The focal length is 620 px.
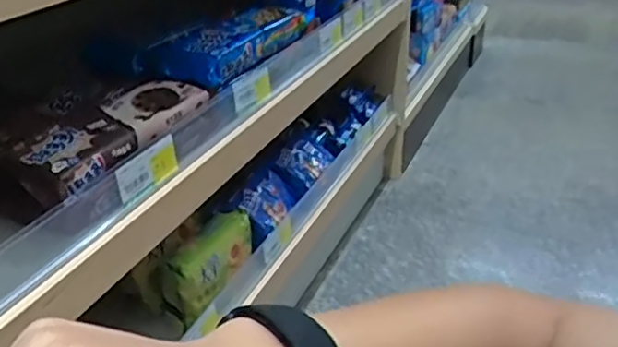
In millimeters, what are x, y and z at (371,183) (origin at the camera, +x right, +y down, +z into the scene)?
(140, 22, 1392)

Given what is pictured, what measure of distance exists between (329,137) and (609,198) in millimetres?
673

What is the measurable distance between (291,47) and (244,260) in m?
0.276

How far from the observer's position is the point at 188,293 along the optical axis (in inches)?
27.27

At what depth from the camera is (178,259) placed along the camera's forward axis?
2.272ft

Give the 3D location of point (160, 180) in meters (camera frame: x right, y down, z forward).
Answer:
(-0.133, 0.006, 0.555)

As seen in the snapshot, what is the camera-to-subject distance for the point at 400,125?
4.421 ft

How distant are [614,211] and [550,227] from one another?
0.221 m

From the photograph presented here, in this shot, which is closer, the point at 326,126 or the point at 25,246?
the point at 25,246

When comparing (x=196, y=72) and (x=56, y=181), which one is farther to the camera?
(x=196, y=72)

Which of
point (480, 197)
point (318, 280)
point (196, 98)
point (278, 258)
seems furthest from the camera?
point (480, 197)

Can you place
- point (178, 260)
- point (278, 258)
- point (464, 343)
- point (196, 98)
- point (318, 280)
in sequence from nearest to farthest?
point (464, 343) → point (196, 98) → point (178, 260) → point (278, 258) → point (318, 280)

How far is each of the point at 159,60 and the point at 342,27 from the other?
13.86 inches

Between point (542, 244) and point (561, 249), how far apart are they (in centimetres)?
3.3

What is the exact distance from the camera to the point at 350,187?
53.41 inches

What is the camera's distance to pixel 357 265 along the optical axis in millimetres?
1121

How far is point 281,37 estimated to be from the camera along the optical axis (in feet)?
2.484

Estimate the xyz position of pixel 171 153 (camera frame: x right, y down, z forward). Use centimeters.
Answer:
(-12.6, -1.8, 56.5)

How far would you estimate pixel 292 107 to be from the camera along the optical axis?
1.040 m

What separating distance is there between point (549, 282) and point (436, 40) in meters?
0.811

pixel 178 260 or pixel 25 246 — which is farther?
pixel 178 260

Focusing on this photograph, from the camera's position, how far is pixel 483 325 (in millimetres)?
327

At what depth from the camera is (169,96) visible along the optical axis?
1.981 feet
